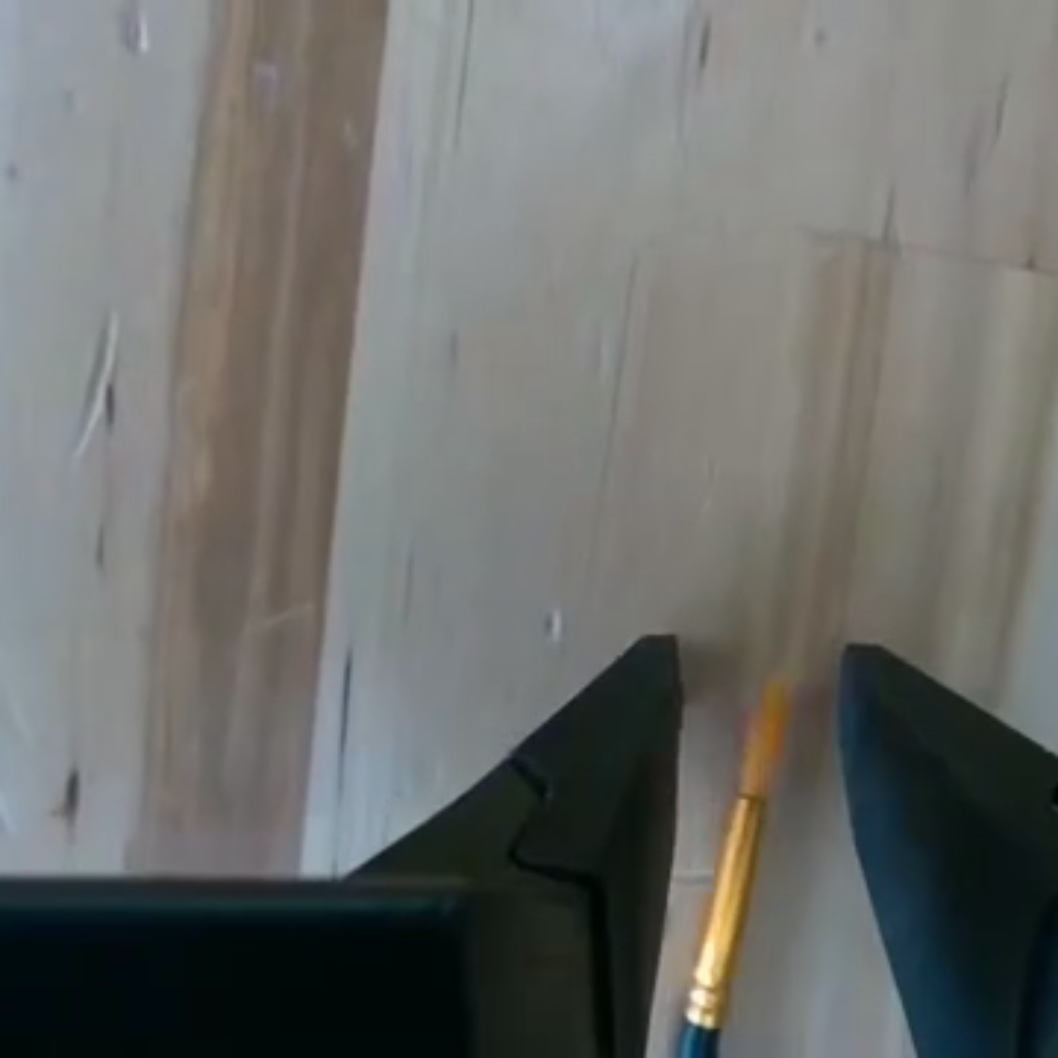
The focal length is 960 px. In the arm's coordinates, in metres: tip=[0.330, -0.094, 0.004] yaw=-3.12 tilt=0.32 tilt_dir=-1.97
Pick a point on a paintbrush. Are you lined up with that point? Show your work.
Paintbrush: pixel (709, 994)
Going straight down, the gripper lands at: (759, 701)
Gap right in the image ≈ -0.006 m
Gap up in the image ≈ -0.036 m
Image right, in the arm's axes = (cos(yaw), sin(yaw)) = (cos(-3.12), sin(-3.12)) = (-1.000, -0.022)
Image up, in the arm's axes = (-sin(yaw), cos(yaw)) = (0.022, -1.000)
Move = gap right × image right + gap up × image up = -0.006 × (-1.000, -0.022) + (-0.036) × (0.022, -1.000) = (0.005, 0.036) m
New position = tip + move = (0.330, -0.094) + (0.005, 0.036) = (0.335, -0.058) m
Distance to move = √(0.005² + 0.036²) = 0.036 m
Lined up (within 0.02 m)? 0.036 ≥ 0.02, so no
